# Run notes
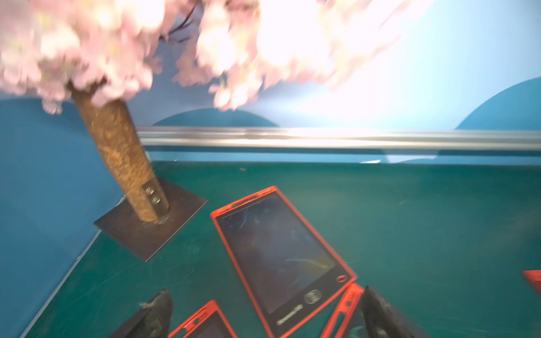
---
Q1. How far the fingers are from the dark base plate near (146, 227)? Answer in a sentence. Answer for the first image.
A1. Distance is 30.8 cm.

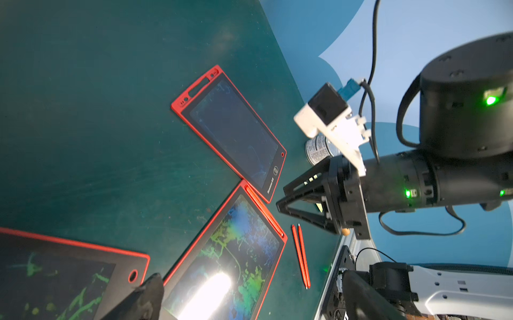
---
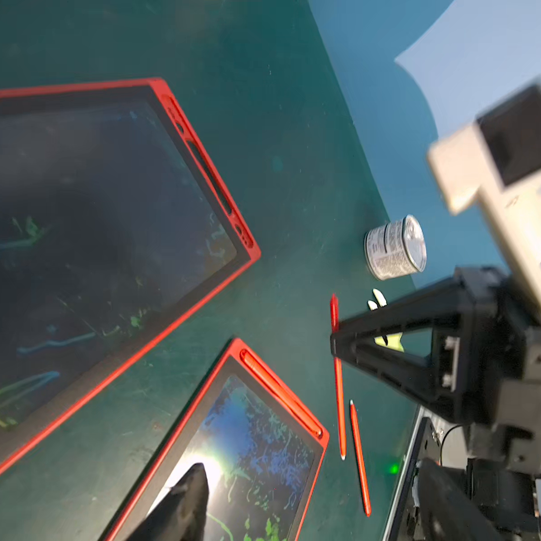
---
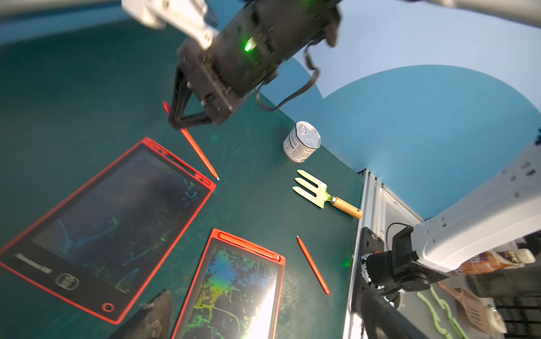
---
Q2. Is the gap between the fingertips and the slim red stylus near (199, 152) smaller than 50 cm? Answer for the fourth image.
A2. Yep

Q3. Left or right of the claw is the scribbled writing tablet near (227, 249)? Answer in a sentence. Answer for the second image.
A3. For the scribbled writing tablet near (227, 249), it's left.

